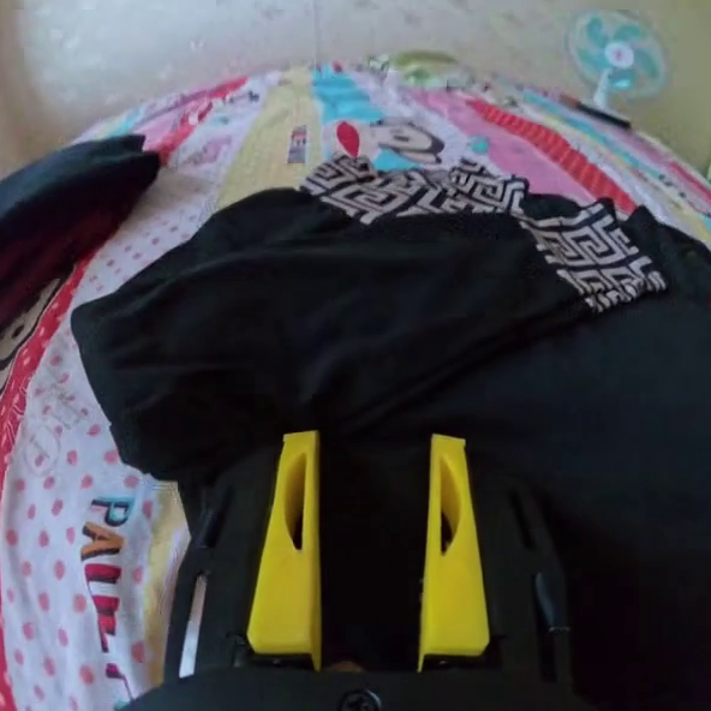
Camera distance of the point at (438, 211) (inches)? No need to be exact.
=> The camera is 10in from the point at (438, 211).
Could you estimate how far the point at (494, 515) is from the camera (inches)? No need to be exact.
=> Roughly 3in.
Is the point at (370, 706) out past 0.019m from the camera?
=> Yes
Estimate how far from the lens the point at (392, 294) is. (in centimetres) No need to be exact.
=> Somewhere near 19cm.
